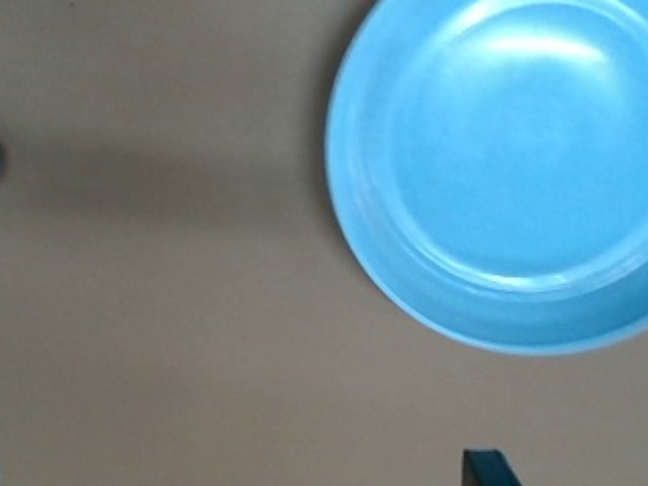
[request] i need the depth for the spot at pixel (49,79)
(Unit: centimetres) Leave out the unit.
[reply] 34.8
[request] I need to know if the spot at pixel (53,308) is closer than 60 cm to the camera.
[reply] yes
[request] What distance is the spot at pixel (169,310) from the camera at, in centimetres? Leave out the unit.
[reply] 38.9
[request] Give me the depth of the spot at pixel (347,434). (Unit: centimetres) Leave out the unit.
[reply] 41.6
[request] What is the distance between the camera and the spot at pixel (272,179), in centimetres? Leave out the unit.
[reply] 36.8
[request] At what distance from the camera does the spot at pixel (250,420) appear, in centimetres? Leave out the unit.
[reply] 41.1
